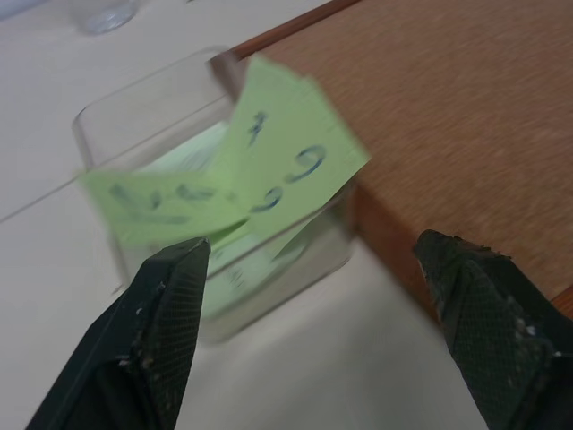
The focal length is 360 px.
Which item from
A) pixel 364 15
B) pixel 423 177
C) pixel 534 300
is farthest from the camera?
pixel 364 15

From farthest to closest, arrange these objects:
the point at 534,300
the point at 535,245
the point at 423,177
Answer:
the point at 423,177, the point at 535,245, the point at 534,300

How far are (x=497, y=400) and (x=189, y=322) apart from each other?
6.5 centimetres

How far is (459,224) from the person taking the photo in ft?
0.546

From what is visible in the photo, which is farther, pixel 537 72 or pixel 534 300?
pixel 537 72

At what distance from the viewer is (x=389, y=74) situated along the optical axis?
24.5 centimetres

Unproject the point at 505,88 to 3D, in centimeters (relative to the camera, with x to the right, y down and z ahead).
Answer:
(13.5, -7.9, 21.2)

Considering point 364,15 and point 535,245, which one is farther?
point 364,15

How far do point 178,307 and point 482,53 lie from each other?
262 millimetres

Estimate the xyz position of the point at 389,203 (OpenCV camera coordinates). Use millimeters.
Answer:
(54, -7, 181)

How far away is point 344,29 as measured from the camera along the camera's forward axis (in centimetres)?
29.3

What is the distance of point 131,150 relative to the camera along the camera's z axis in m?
0.263

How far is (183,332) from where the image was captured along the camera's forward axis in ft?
0.246

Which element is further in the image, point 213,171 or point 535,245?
point 213,171

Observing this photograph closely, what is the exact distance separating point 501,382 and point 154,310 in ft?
0.217

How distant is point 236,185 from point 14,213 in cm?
18.0

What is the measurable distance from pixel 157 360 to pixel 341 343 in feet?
0.383

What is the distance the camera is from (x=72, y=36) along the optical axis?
16.23 inches

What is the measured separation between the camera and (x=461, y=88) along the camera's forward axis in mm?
221

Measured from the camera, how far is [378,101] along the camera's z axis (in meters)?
0.230

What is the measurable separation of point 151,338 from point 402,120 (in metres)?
0.198

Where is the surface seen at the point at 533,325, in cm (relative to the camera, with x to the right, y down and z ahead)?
(4.2, 1.9, 5.9)

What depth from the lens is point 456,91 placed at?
0.722 ft
